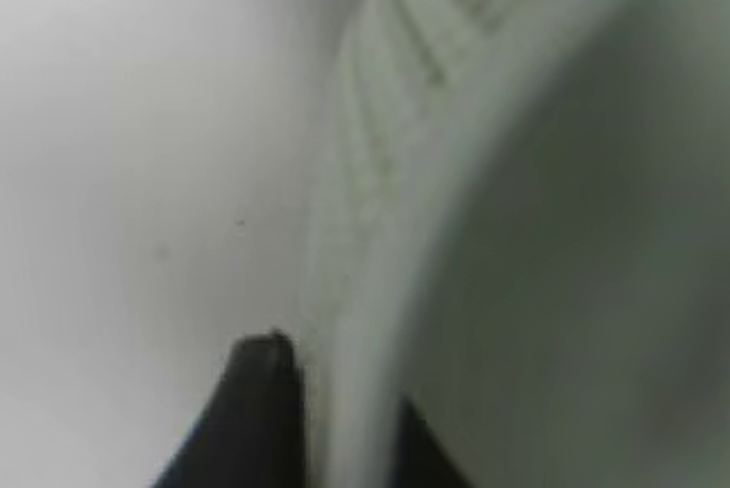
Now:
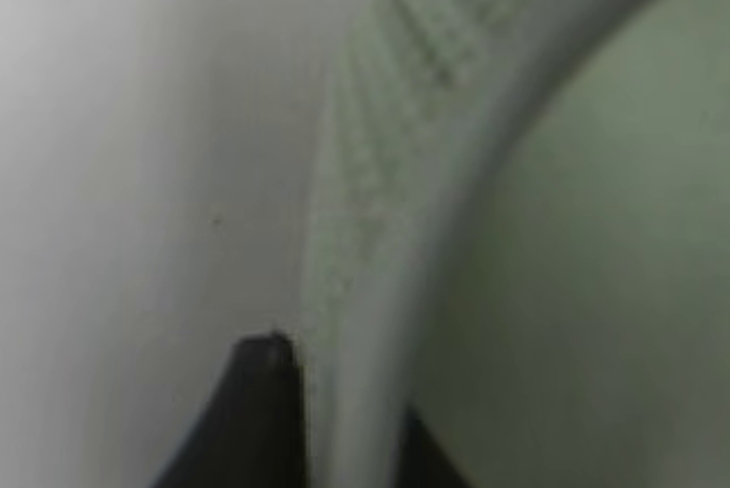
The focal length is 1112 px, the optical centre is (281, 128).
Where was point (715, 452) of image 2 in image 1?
out of view
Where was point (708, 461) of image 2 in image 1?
out of view
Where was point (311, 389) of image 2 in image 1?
on the gripper
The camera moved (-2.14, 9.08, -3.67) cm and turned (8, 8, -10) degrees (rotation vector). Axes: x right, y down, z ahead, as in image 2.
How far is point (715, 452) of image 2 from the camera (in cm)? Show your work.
In image 1: out of view, so can't triangulate
Depth by eye ~ 18.5 cm
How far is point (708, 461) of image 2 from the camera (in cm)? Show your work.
In image 1: out of view, so can't triangulate
Depth by eye ~ 18.5 cm
